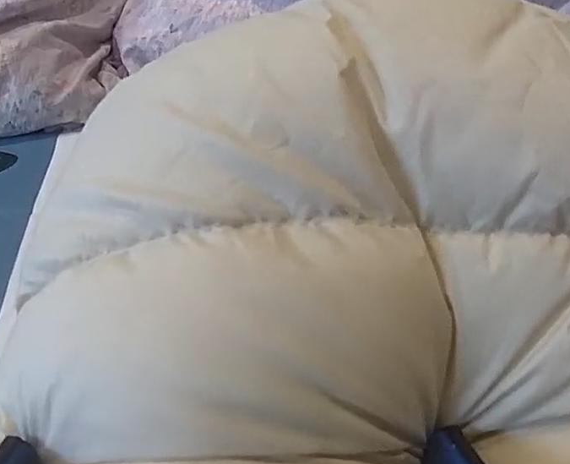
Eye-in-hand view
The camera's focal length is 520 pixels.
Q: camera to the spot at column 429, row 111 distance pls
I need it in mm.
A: 100 mm
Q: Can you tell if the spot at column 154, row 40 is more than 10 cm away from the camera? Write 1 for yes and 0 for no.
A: 1
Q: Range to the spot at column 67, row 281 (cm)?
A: 10.0 cm
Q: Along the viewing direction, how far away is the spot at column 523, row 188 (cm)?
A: 9.9 cm
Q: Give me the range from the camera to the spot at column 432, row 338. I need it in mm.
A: 99 mm
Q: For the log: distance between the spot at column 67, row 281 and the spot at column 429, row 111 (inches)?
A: 3.2 in
